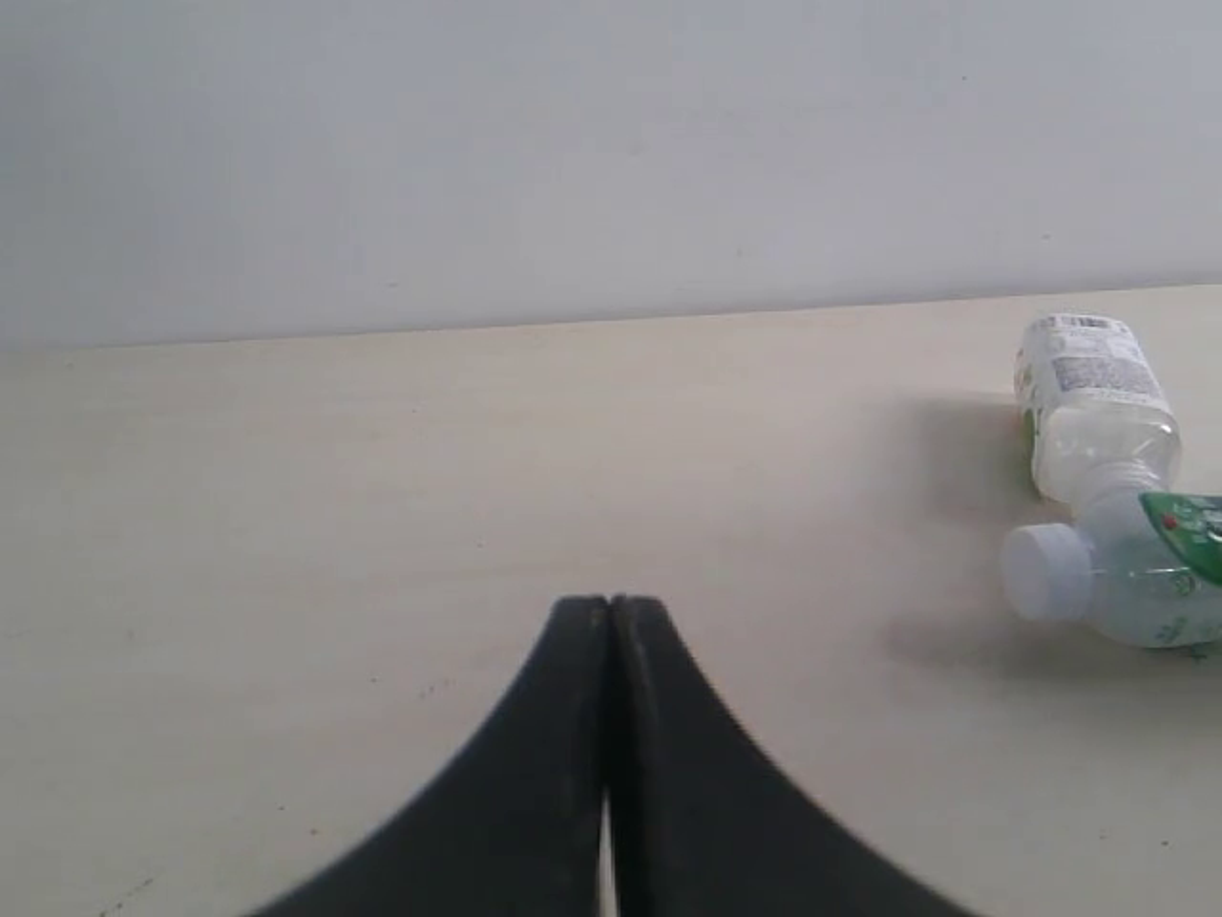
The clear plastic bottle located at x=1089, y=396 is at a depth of 47.3 cm.
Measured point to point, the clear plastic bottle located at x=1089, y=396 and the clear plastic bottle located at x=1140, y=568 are 12.3 cm apart.
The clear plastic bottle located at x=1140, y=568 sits 37.6 cm from the camera.
